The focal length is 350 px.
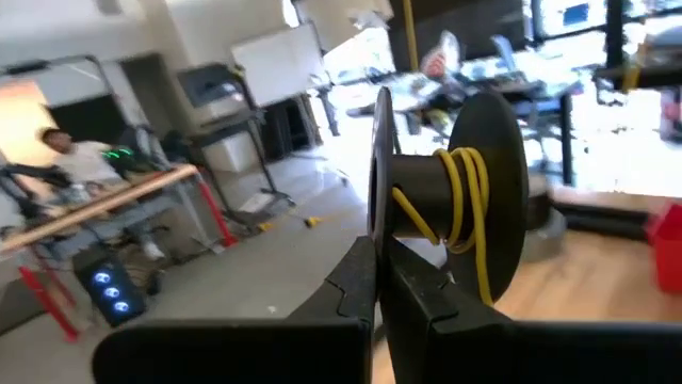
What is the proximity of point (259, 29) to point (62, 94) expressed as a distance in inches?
80.20

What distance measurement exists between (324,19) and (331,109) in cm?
94.9

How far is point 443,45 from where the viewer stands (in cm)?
259.6

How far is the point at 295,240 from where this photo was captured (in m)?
2.634

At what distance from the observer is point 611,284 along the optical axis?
494 mm

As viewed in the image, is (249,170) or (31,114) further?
(249,170)

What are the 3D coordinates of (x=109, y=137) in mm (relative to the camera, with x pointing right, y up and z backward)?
(-2021, 501, -2936)

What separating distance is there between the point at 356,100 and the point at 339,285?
9.001 ft

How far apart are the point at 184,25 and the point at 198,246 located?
239.6 cm

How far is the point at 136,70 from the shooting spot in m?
3.775

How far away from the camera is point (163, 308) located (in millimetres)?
2319

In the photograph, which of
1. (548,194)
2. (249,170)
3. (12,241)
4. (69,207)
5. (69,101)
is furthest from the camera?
(249,170)

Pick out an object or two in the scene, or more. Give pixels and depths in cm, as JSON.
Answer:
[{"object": "black spool", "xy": [447, 181], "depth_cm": 12.0}]

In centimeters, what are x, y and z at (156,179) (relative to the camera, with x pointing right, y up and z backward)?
(-142.1, 11.8, -258.9)

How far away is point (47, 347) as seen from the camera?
2.325 metres

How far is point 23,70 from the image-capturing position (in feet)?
8.989

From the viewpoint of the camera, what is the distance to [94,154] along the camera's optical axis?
108.28 inches

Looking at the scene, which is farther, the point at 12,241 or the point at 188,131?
the point at 188,131
